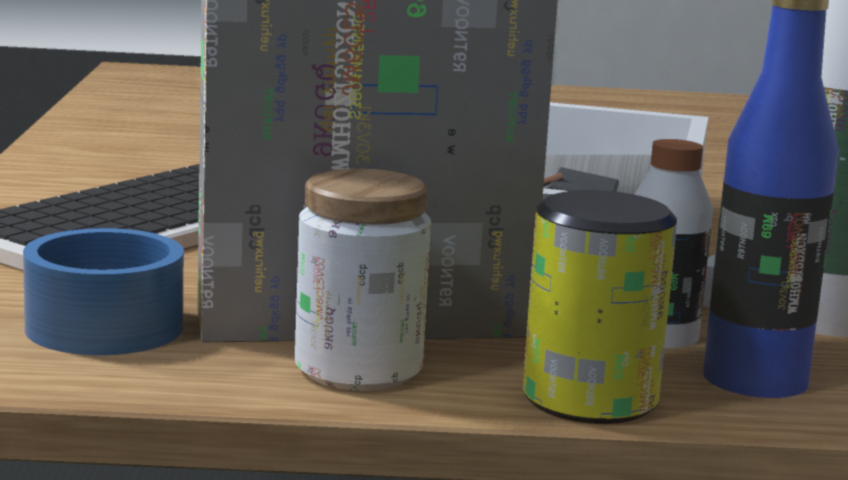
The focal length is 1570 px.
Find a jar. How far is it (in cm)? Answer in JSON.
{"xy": [362, 279], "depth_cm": 83.1}
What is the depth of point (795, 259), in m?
0.855
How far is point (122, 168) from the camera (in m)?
1.301
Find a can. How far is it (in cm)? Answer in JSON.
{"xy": [598, 305], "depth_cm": 80.6}
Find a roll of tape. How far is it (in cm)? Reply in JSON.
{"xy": [103, 296], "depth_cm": 87.6}
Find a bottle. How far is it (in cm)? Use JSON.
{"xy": [775, 216], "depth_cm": 84.9}
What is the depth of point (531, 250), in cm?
93.6
